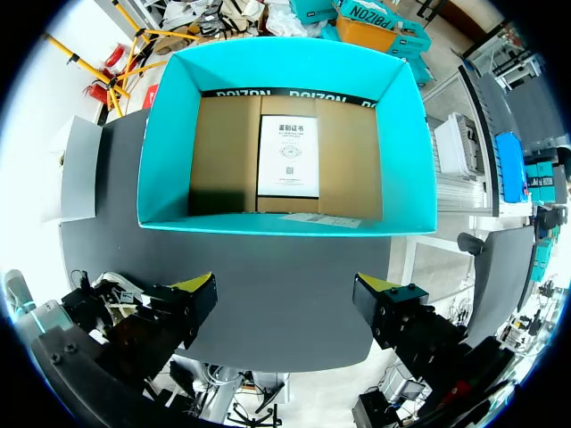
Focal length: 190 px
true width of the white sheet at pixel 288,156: 11.2 centimeters
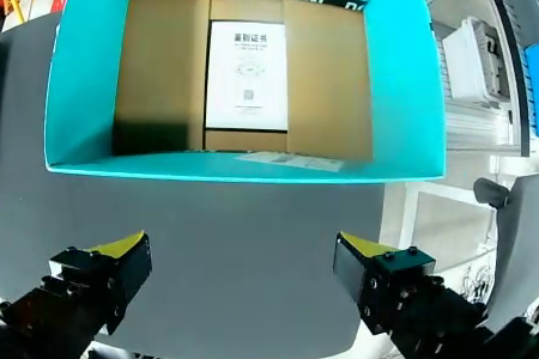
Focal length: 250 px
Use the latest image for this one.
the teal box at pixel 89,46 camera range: 25.0 centimeters
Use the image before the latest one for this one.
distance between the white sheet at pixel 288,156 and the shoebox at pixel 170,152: 21.6 centimeters
